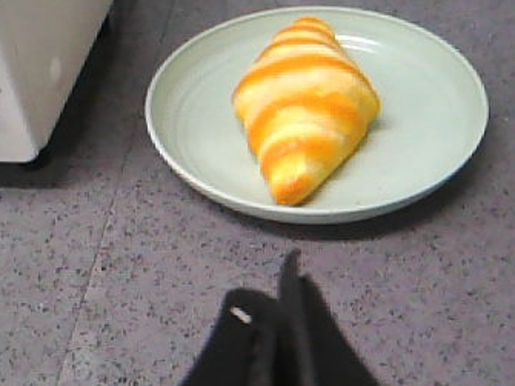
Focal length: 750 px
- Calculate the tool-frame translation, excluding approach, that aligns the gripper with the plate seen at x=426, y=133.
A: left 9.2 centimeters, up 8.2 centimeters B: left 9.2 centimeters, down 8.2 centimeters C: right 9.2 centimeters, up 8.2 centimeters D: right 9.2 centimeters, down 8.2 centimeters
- D
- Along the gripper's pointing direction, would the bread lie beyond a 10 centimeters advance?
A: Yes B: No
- A
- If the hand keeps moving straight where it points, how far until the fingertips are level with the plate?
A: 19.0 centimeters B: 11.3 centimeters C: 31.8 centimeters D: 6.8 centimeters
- C
